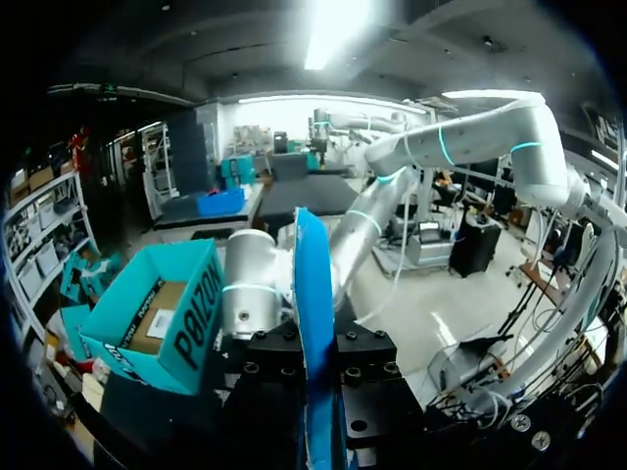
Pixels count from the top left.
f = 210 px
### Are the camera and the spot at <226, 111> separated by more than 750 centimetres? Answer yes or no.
No.

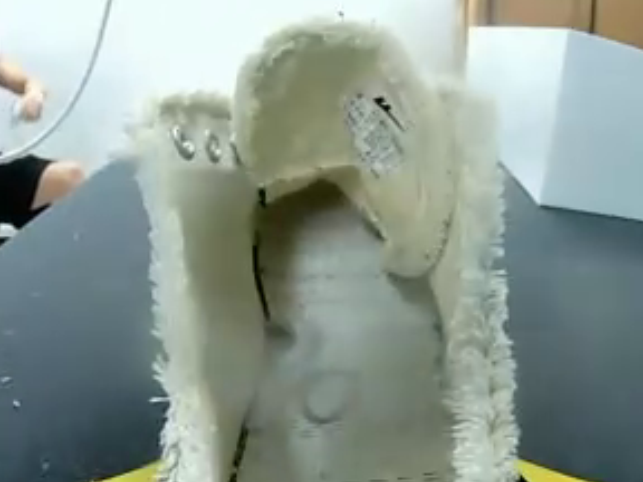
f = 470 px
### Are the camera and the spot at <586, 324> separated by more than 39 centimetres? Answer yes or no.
No.

